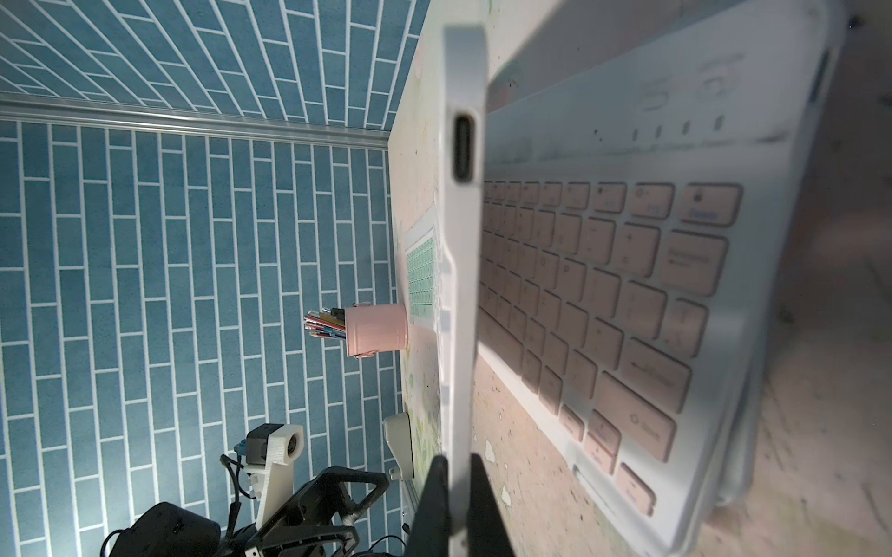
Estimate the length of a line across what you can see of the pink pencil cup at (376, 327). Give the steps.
Physical span ≈ 8.4 cm
Opposite edges: (375, 305), (378, 351)
Apparent span = √((378 − 375)² + (351 − 305)²) = 46 px
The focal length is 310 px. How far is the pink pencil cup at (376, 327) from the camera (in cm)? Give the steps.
Depth = focal length × physical span ÷ apparent span = 310 × 8.4 ÷ 46 = 56.6 cm
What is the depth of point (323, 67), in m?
0.517
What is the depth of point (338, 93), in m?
0.593
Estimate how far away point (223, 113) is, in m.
0.631
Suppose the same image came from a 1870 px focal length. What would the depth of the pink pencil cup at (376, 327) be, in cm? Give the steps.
Depth = focal length × physical span ÷ apparent span = 1870 × 8.4 ÷ 46 = 341.5 cm
